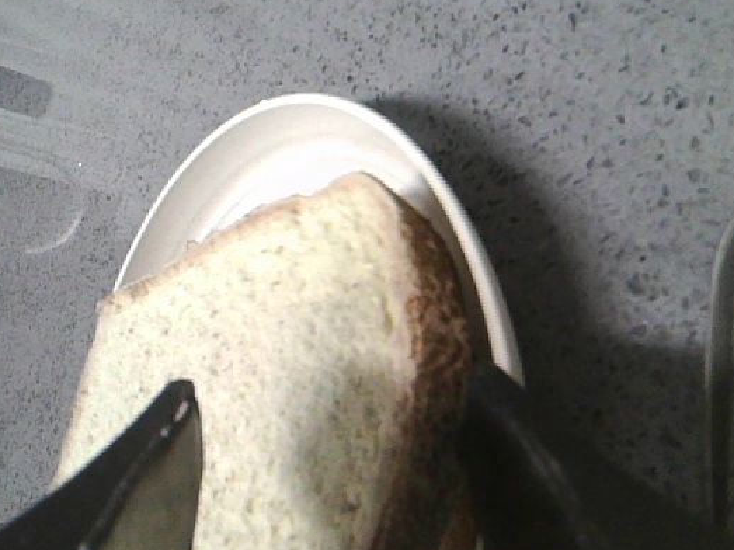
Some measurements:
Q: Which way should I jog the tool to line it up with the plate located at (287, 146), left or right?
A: left
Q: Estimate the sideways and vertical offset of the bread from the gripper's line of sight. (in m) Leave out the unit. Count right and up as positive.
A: -0.006, 0.003
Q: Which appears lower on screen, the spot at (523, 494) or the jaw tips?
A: the spot at (523, 494)
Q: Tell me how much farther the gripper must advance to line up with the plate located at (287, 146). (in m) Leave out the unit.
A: 0.117
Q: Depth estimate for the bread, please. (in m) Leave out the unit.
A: 0.145
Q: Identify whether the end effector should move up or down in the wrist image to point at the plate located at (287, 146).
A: up
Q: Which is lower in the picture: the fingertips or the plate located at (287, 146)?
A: the fingertips
